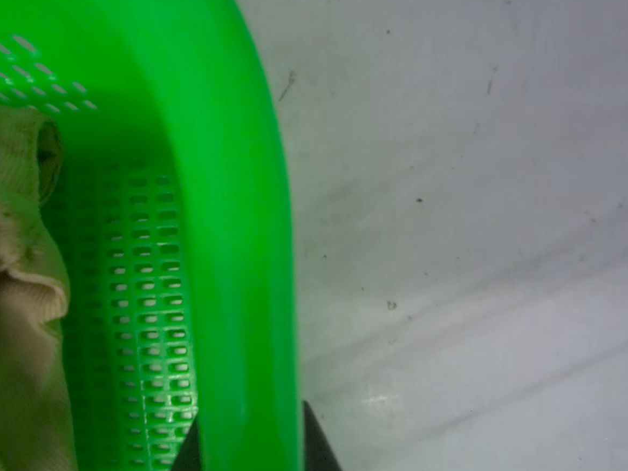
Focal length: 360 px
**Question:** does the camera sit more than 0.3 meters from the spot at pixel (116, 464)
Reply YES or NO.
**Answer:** NO

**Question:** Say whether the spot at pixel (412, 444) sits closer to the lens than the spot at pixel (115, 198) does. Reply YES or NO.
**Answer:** NO

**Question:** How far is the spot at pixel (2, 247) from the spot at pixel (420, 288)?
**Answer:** 0.140 meters

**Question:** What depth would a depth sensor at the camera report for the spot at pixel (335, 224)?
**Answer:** 0.148 meters

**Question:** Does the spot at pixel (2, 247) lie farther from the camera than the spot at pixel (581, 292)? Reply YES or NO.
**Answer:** NO

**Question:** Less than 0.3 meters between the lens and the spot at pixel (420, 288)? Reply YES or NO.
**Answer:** YES

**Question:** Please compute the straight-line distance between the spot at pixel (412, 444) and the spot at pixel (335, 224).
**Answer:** 0.090 meters

